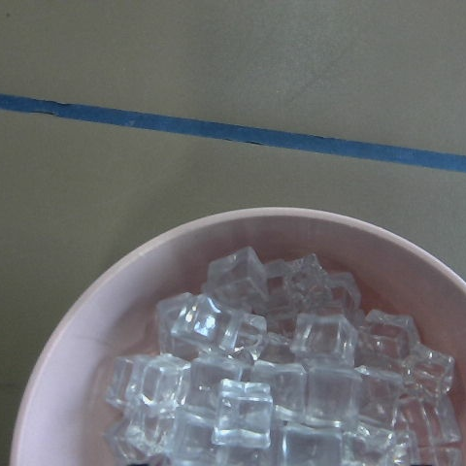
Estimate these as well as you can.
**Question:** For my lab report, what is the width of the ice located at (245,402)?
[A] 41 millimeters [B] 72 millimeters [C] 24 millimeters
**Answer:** C

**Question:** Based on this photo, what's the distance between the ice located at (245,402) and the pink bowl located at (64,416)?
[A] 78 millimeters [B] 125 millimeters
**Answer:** A

